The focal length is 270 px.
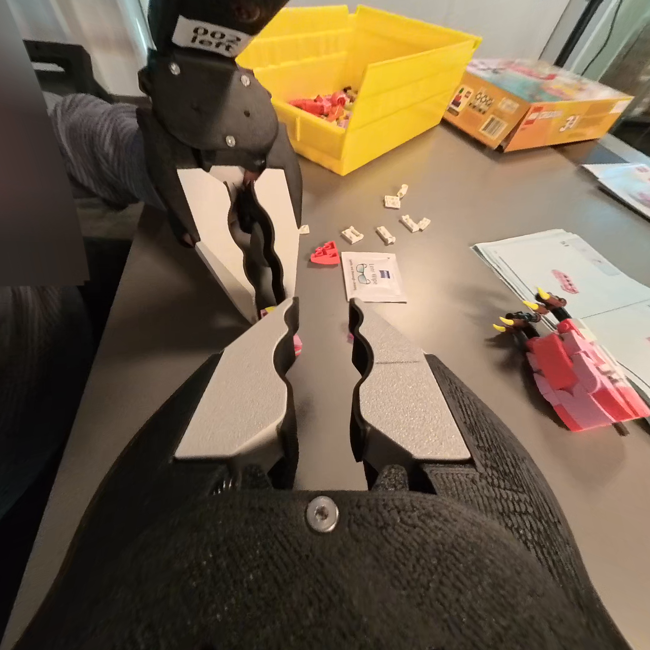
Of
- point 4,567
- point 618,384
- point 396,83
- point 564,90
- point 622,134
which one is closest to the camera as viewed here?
point 618,384

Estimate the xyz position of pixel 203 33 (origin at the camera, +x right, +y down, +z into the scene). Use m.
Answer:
(-0.061, -0.146, 0.137)

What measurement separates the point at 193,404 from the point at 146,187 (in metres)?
0.201

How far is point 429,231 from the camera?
0.919ft

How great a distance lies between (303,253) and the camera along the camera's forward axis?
24.3 cm

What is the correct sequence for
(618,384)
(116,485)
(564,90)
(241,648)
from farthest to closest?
(564,90) → (618,384) → (116,485) → (241,648)

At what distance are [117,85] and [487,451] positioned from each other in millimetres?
3024

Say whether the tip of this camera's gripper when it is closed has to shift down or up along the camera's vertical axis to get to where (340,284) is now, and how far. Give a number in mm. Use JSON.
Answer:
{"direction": "up", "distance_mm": 20}

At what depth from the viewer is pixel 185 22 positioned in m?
0.128

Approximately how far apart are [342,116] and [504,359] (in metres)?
0.417

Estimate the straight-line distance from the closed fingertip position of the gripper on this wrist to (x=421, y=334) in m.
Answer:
0.092

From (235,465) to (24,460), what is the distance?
0.236 meters

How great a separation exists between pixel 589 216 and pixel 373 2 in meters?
2.854

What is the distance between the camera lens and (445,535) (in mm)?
47

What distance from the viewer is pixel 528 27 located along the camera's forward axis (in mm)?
2382

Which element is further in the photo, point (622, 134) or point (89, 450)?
point (622, 134)

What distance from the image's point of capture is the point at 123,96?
6.643 ft

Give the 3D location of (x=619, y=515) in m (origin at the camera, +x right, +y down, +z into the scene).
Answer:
(0.160, 0.103, 0.148)

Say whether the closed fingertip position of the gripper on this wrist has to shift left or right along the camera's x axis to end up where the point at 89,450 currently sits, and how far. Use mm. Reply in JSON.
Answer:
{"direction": "left", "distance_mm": 122}

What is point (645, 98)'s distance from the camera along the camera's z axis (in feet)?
8.022

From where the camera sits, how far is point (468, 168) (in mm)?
370

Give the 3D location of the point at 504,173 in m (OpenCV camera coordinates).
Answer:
(0.245, -0.208, 0.373)

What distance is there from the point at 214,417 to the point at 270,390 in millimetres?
16

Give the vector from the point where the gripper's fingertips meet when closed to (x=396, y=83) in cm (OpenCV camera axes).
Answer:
(7.4, -23.7, 12.9)

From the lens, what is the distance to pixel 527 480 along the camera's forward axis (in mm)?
59

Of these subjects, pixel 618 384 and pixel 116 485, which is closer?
pixel 116 485

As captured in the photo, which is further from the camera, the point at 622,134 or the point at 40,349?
the point at 622,134
